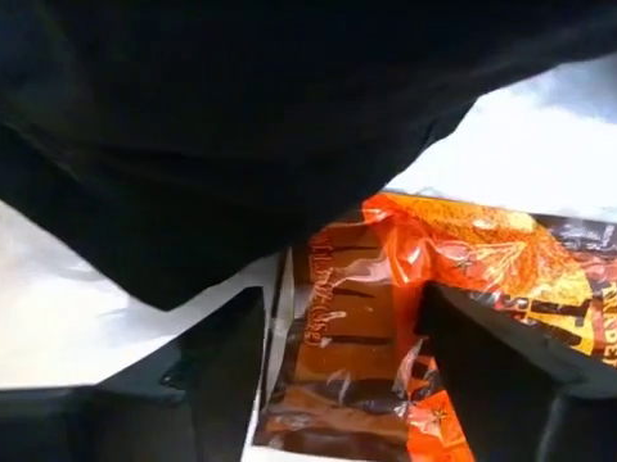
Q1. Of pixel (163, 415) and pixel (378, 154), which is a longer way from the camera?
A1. pixel (378, 154)

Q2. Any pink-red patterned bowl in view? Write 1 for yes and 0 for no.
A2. 0

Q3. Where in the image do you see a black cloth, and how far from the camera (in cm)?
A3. (215, 116), 8 centimetres

